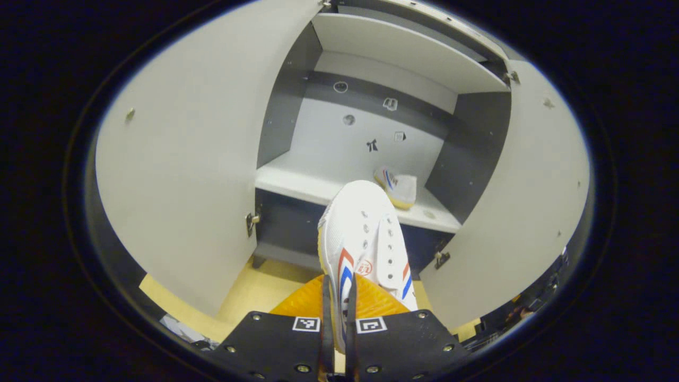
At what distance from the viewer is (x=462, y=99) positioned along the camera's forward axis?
1.249 feet

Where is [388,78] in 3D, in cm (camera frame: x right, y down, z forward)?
(14.0, -37.5, 36.8)

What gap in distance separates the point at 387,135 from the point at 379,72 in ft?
0.74

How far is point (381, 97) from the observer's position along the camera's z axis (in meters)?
0.40

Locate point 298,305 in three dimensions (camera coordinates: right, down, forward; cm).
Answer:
(-2.5, 7.8, 8.0)

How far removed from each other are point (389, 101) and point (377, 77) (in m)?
0.09

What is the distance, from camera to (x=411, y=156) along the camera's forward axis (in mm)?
502

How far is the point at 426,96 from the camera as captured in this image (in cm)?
39.7

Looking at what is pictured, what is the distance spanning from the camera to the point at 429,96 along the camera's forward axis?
15.60 inches

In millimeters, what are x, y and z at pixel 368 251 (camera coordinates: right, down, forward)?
(26, 59, 142)

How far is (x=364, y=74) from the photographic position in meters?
0.36

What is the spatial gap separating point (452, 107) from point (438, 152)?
0.20 metres

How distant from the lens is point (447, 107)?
16.48 inches

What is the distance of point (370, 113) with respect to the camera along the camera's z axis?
422 mm

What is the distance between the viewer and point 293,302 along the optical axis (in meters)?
0.08
